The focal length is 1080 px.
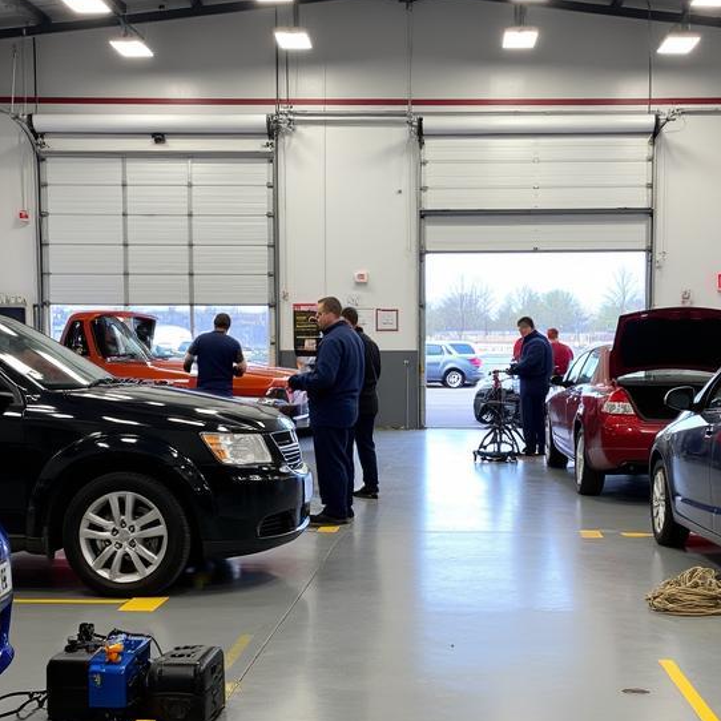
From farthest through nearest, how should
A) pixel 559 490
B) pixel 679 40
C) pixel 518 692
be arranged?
pixel 679 40
pixel 559 490
pixel 518 692

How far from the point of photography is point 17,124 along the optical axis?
1953 cm

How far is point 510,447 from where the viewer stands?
15.6 meters

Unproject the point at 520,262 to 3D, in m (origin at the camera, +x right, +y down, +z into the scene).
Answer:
(2.88, -1.74, 19.51)

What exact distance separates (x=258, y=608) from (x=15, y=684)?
1.65m

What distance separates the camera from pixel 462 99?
19.2 metres

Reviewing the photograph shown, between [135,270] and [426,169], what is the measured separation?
17.9ft

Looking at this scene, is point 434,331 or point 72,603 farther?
point 434,331

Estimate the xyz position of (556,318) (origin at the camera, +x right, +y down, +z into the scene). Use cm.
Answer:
(397, -84, 2193)

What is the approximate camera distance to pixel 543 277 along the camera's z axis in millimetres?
20221

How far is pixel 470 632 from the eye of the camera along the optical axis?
531cm

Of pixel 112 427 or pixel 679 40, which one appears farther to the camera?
pixel 679 40

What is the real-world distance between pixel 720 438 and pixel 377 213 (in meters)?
13.4

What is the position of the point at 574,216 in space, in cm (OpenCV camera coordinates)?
(373, -250, 1901)

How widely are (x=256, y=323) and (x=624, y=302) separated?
678cm

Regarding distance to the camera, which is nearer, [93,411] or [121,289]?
[93,411]

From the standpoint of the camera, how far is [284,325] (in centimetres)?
1924

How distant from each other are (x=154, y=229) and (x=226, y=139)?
6.68 feet

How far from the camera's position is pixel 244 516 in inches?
236

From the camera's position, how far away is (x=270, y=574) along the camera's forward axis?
6.77 metres

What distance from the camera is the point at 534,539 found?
7.98 meters

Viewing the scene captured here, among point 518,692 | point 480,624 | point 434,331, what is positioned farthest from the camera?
point 434,331

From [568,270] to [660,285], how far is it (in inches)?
72.0
